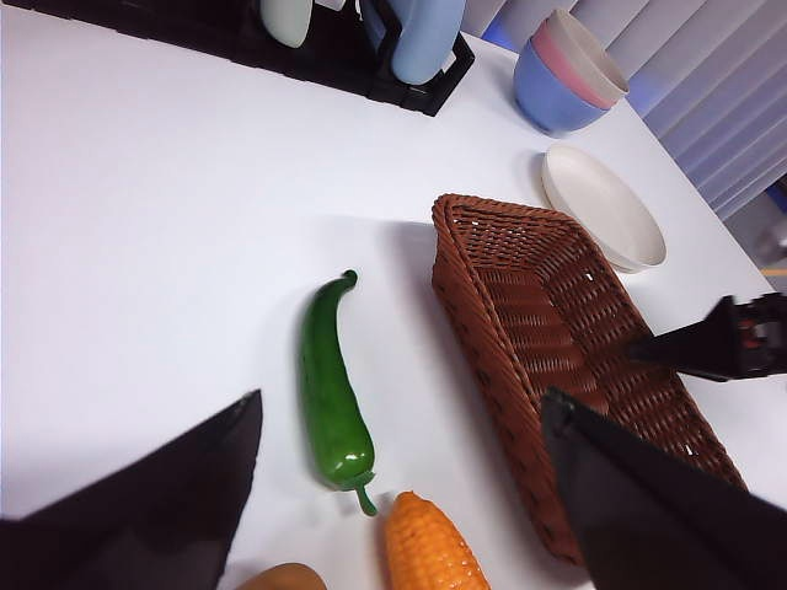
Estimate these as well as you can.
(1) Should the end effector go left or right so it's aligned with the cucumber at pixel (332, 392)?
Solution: Left.
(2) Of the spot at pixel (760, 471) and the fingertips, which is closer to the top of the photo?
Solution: The fingertips.
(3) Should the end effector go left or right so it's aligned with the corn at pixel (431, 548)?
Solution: Right.
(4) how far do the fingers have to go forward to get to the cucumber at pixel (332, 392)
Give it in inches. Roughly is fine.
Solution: Approximately 6 in.
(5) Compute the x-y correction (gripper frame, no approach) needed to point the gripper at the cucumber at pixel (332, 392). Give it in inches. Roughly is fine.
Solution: 2 in left, 4 in down.
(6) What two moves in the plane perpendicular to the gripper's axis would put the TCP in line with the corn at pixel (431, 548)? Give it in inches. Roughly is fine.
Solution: 1 in right, 5 in down.
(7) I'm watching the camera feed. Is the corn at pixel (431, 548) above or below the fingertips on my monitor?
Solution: Below.
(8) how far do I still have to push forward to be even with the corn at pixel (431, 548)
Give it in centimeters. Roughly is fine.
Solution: Approximately 10 cm.
